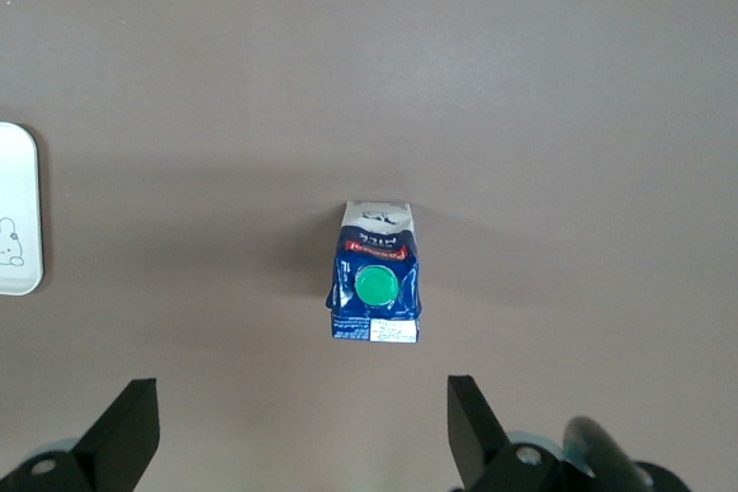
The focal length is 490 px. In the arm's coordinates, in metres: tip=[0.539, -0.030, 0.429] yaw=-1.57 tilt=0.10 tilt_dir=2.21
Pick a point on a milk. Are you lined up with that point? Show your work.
Milk: at (375, 275)
Going straight down, the gripper lands at: (352, 192)
Gap right in the image ≈ 0.026 m
Gap up in the image ≈ -0.037 m
Image right, in the arm's axes = (cos(yaw), sin(yaw)) = (cos(-1.57), sin(-1.57)) = (0.001, -1.000)
Image up, in the arm's axes = (-sin(yaw), cos(yaw)) = (1.000, 0.001)
Move = gap right × image right + gap up × image up = 0.026 × (0.001, -1.000) + (-0.037) × (1.000, 0.001) = (-0.037, -0.026) m
Goal = tip + move = (0.539, -0.030) + (-0.037, -0.026) = (0.502, -0.056) m
Distance to move = √((-0.037)² + (-0.026)²) = 0.045 m
Lined up (within 0.02 m)? 0.045 ≥ 0.02, so no
